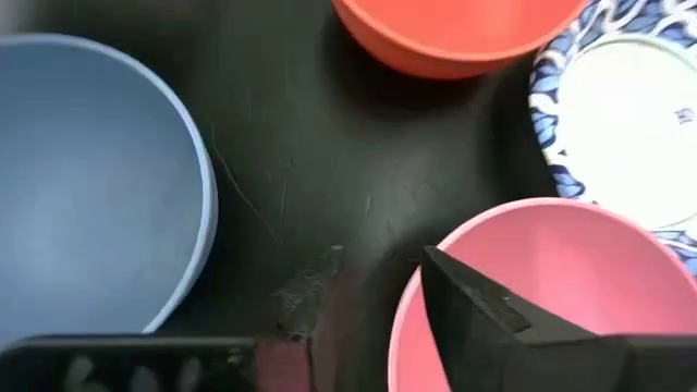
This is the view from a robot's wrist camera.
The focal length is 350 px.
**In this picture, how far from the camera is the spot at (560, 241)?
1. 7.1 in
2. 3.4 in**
1.

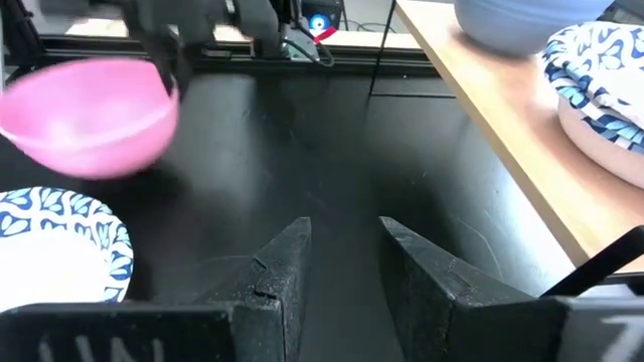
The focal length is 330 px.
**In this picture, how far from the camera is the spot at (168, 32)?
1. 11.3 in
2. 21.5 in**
1.

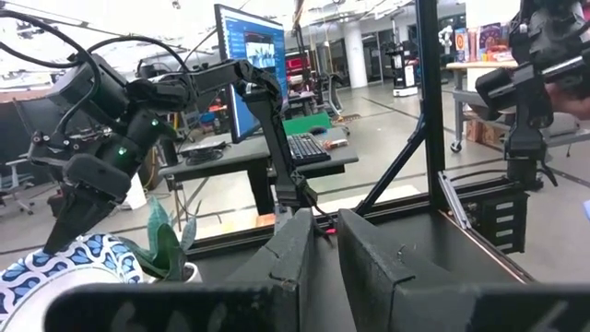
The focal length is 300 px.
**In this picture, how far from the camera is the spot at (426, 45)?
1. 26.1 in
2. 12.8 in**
1.

